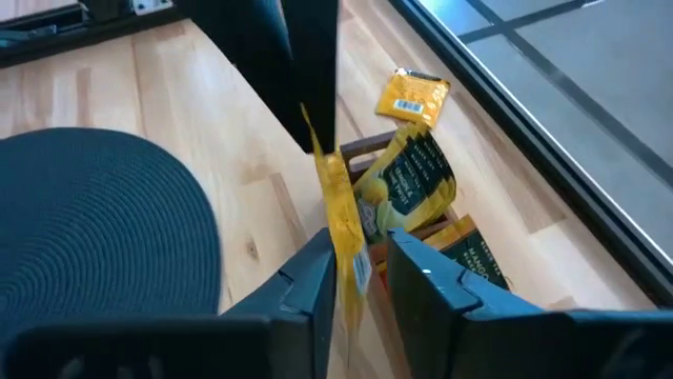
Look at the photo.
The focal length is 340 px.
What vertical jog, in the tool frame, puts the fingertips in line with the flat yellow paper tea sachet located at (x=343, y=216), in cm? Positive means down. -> -0.9
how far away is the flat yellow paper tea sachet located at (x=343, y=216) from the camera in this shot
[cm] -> 10.8
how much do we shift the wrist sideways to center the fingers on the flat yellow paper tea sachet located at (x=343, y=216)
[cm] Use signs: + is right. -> -0.8
